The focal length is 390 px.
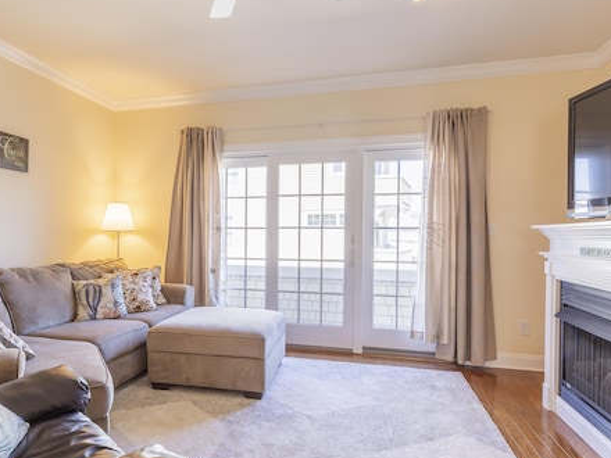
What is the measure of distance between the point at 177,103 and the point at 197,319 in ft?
8.01

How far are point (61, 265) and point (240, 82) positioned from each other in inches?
92.6

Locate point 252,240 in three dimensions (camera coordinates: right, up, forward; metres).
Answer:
(-0.58, -0.13, 4.06)

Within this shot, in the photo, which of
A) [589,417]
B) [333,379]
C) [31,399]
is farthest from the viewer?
[333,379]

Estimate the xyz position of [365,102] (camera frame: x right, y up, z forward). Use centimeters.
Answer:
(54, 118, 381)

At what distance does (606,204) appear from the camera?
2.56m

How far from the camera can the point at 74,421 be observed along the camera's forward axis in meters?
1.27

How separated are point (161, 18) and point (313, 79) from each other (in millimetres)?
1572

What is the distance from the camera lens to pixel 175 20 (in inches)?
104

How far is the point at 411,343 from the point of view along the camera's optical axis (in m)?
3.77

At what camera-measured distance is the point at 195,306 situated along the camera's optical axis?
386 cm

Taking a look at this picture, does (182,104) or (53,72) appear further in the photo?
(182,104)

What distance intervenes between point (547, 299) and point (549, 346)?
1.01 feet

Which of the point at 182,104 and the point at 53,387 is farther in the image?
the point at 182,104

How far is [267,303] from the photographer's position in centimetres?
399

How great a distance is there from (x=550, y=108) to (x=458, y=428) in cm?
269

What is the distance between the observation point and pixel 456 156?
3553mm

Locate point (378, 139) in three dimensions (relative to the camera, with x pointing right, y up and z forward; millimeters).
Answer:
(648, 823, 3769)

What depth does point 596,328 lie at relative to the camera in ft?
7.49

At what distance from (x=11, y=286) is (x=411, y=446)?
2.76 meters

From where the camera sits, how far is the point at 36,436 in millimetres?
1159

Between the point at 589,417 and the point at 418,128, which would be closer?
the point at 589,417

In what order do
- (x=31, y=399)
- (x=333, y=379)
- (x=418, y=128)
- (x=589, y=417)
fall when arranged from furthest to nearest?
(x=418, y=128) → (x=333, y=379) → (x=589, y=417) → (x=31, y=399)
